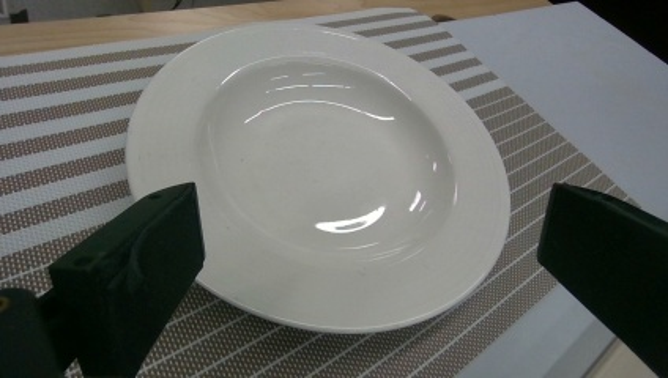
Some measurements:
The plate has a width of 20.0 cm.
